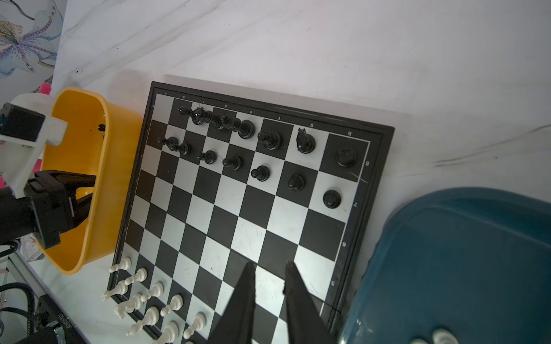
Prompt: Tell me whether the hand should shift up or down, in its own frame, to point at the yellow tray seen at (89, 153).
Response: You'd move down.

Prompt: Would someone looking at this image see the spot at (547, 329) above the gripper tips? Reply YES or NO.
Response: NO.

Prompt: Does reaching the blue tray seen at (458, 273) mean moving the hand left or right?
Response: Right for the blue tray seen at (458, 273).

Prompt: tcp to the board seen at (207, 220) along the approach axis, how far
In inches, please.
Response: Roughly 4.7 inches.

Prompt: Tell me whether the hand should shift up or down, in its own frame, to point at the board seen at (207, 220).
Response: Move the gripper down.

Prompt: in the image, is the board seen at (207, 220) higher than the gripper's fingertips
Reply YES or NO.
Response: YES.

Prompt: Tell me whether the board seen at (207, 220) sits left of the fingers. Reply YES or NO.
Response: YES

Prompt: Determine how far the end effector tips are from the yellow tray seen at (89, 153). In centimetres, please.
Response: 43.1 centimetres away.

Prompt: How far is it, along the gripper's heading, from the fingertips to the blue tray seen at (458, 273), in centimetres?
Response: Roughly 3.8 centimetres.

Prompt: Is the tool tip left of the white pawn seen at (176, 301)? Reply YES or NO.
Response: NO

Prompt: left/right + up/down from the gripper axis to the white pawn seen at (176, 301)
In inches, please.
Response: You'd move 4.4 inches left and 6.4 inches down.

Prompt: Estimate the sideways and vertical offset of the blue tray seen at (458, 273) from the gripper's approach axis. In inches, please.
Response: You'd move 6.1 inches right and 2.2 inches down.

